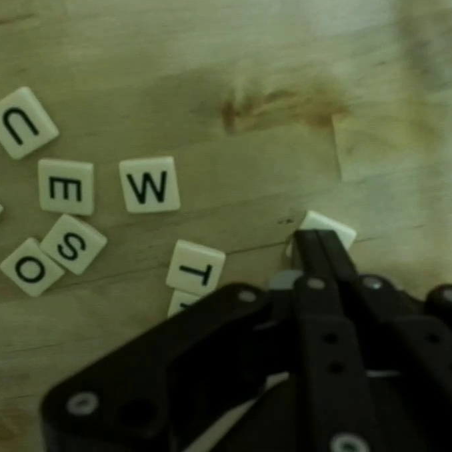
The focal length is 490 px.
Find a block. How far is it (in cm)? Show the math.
Position in the image: (333, 224)
Opposite edges: (304, 217), (353, 241)
Span in the image = sqrt((353 - 304)**2 + (241 - 217)**2) = 55 px
Actual span ~ 2.0 cm
Distance from the camera = focal length * actual span / span in the image = 490 * 2.0 / 55 = 17.8 cm
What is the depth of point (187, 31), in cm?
15.0
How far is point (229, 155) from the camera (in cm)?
16.5
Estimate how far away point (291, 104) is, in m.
0.157
